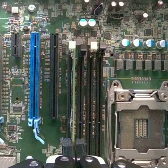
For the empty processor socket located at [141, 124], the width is 1.8 inches.
